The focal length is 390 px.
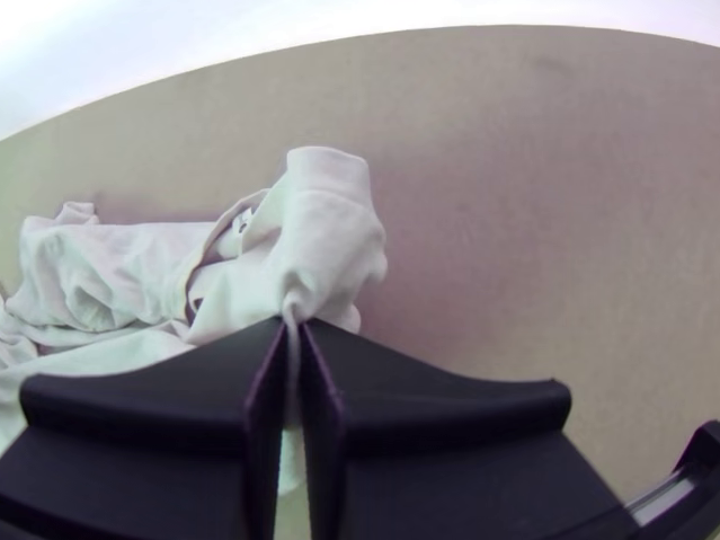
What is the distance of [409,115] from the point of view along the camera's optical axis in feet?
0.799

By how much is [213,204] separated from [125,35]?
218mm

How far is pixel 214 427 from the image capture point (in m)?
0.036

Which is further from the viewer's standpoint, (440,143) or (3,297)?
(3,297)

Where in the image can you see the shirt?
[330, 224]

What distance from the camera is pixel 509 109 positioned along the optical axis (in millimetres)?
226

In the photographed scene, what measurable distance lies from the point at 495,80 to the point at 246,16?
215 mm

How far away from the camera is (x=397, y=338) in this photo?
0.221 metres

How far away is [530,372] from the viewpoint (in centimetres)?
19.7

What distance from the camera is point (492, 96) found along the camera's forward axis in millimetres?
230

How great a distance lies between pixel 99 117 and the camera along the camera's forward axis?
1.124 feet

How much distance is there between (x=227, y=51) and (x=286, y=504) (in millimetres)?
377

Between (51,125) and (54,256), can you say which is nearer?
(54,256)

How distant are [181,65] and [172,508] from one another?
0.403 metres

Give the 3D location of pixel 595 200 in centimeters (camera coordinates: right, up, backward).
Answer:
(14.5, 3.7, -20.2)

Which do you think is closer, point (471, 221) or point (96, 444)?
point (96, 444)

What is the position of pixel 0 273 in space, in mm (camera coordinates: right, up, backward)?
(-475, -23, -354)

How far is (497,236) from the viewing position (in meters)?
0.216
